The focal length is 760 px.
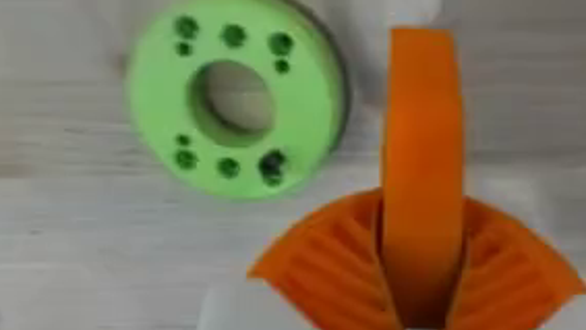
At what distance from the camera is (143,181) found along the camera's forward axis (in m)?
0.370

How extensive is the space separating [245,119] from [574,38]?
145 millimetres

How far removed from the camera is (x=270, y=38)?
305 mm

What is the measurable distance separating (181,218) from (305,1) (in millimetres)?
124

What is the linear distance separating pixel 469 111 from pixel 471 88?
0.010m

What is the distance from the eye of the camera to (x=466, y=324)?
0.132 m

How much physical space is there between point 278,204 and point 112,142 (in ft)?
0.266

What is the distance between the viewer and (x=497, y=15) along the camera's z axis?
0.979 feet

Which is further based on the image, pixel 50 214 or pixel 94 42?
pixel 50 214

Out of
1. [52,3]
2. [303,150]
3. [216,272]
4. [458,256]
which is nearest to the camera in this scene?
[458,256]

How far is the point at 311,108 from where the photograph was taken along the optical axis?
12.28 inches

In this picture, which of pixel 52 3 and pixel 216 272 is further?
pixel 216 272

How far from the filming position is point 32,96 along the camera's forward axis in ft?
1.200

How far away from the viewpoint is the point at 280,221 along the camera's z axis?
0.361 meters

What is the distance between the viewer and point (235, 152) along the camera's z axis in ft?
1.077

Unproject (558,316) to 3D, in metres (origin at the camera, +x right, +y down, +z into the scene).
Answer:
(0.047, 0.027, 0.129)

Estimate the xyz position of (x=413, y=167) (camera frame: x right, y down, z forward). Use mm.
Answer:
(25, 0, 156)

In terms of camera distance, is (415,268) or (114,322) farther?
(114,322)

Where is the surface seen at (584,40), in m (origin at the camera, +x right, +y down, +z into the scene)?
(0.118, -0.051, 0.294)

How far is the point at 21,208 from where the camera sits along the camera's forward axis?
0.393 meters

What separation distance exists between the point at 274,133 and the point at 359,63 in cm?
4.6

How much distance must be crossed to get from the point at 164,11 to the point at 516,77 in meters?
0.145

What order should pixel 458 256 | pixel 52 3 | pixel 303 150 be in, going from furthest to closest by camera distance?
pixel 52 3
pixel 303 150
pixel 458 256
